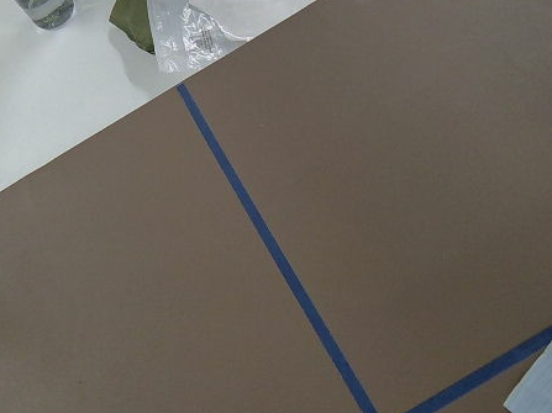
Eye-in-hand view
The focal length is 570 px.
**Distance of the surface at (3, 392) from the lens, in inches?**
20.5 inches from the camera.

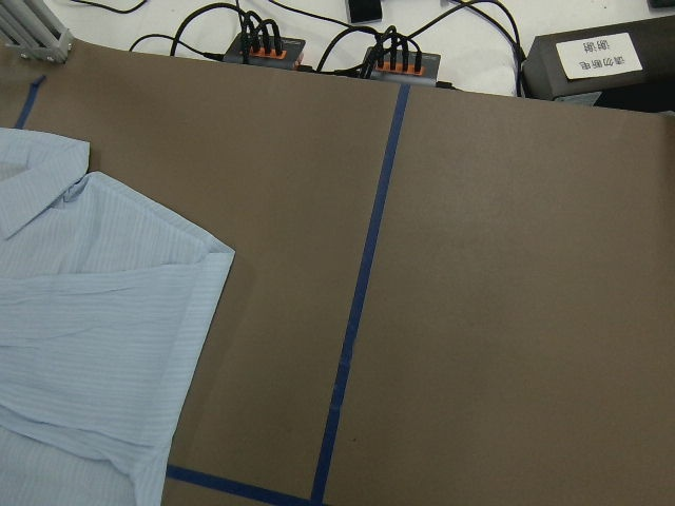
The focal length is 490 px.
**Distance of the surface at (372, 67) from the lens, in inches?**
22.4 inches from the camera.

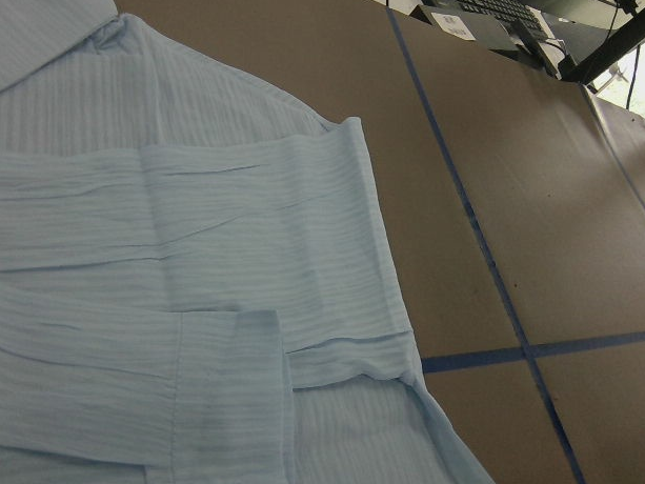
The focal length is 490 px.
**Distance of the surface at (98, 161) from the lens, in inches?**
10.4 inches from the camera.

